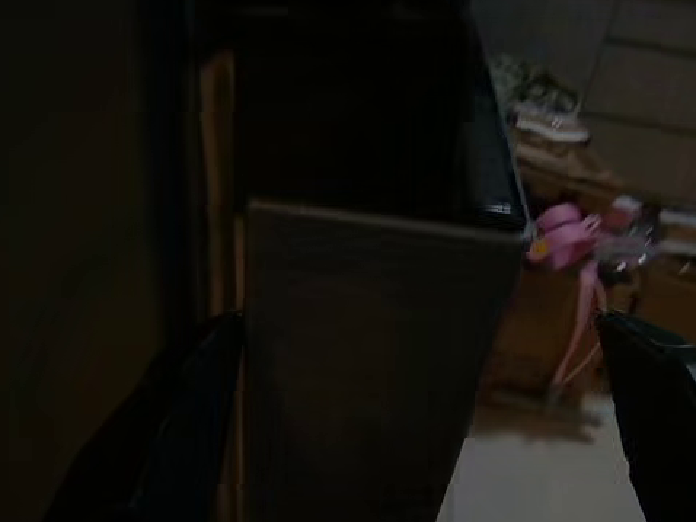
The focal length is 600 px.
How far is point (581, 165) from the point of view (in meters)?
1.145

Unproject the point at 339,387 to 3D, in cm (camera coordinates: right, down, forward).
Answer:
(-0.1, 2.1, 9.7)

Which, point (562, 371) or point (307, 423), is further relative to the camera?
point (562, 371)

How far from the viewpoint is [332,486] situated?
11.1cm

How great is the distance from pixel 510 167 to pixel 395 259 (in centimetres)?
2.6

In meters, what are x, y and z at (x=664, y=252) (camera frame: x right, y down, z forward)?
(0.598, -0.016, 1.064)

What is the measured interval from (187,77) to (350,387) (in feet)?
0.181

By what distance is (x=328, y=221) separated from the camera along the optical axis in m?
0.080

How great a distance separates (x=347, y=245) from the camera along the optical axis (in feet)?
0.267

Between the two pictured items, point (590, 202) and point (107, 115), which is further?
point (590, 202)

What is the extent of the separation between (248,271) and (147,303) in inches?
1.17

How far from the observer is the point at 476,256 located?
80 millimetres

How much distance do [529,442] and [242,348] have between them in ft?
3.493

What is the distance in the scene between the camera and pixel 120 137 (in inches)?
3.58

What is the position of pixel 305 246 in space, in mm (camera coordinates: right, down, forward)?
(-6, -2, 82)

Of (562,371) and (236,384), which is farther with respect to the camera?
(562,371)

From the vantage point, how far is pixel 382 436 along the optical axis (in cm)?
10.3

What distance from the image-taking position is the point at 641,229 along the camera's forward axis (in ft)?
3.514

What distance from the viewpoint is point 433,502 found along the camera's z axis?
0.113m

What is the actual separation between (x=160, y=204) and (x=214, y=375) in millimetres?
31
